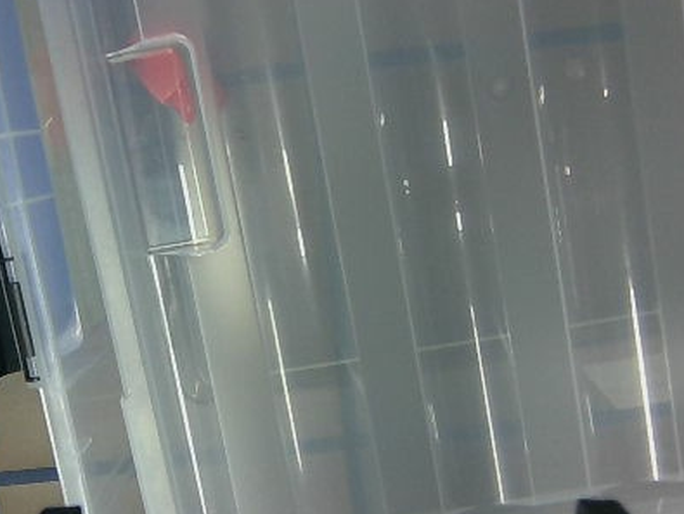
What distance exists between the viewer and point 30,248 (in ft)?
1.028

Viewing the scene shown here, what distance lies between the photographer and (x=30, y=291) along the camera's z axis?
1.036ft

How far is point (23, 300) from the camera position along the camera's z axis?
1.043 ft

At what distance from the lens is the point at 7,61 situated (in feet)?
1.012
